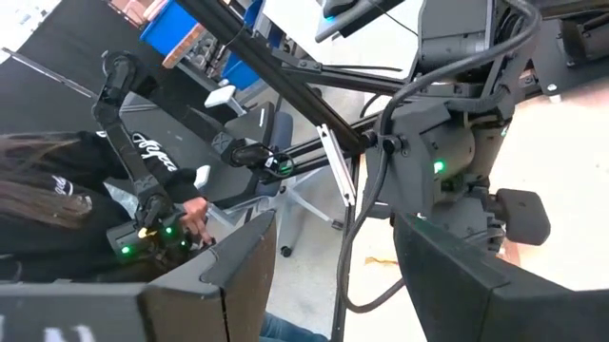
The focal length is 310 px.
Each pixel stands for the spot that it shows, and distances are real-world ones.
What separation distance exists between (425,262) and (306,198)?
1.766 m

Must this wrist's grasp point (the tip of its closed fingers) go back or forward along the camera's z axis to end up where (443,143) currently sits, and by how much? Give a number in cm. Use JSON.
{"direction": "forward", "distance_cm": 11.8}

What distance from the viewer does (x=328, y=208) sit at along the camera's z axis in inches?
66.21

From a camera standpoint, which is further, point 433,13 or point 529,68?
point 529,68

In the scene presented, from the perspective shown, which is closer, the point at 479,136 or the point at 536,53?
the point at 479,136

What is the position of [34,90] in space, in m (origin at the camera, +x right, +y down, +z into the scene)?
(-1.919, -0.577, 2.130)

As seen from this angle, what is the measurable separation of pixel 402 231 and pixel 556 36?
0.483 metres

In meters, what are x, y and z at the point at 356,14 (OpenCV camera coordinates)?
(0.122, -0.398, 0.768)

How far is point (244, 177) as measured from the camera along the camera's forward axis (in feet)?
4.357

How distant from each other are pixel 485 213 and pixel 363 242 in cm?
23.8

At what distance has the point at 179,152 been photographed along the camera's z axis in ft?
4.758

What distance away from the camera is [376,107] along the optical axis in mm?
607

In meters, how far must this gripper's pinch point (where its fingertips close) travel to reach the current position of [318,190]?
1.711

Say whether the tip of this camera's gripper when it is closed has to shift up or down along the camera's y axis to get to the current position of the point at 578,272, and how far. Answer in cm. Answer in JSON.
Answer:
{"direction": "down", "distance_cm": 8.0}

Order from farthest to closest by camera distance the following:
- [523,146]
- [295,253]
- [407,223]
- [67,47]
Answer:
1. [67,47]
2. [295,253]
3. [523,146]
4. [407,223]

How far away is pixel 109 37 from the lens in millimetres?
2501

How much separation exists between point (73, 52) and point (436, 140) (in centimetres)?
295.4

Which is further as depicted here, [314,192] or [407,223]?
[314,192]

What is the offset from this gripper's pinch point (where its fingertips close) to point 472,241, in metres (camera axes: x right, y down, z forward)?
(0.131, 0.041, 0.153)

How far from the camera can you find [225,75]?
2.370m

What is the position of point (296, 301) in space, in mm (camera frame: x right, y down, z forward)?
(-58, 652, 1547)

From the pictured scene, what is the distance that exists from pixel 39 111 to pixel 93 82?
0.423 m

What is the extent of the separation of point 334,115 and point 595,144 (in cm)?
34.4

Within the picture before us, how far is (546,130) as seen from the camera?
1.265 ft

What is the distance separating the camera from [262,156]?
0.694 m

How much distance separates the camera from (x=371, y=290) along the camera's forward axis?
440mm

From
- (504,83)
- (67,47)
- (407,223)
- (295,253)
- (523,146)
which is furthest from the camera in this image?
(67,47)
